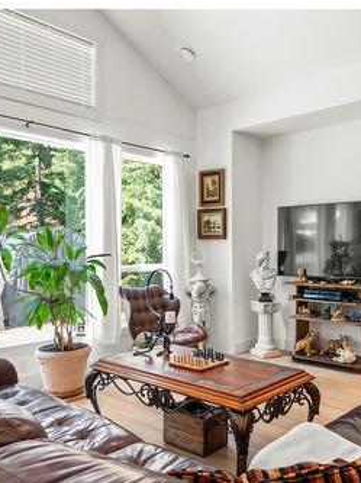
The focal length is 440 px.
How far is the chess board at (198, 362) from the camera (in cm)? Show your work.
Edges: (169, 357), (227, 364)
True span ≈ 35.8 cm
Span in pixels = √((227 − 169)² + (364 − 357)²) = 58 px
Depth = focal length × true span / span in pixels = 440 × 35.8 / 58 = 271.6 cm
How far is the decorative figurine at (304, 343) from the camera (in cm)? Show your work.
Edges: (294, 348), (319, 348)
True span ≈ 27.0 cm
Span in pixels = 319 − 294 = 25 px
Depth = focal length × true span / span in pixels = 440 × 27.0 / 25 = 475.2 cm
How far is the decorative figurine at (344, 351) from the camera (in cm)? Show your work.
Edges: (333, 357), (356, 357)
True span ≈ 23.8 cm
Span in pixels = 356 − 333 = 23 px
Depth = focal length × true span / span in pixels = 440 × 23.8 / 23 = 455.3 cm
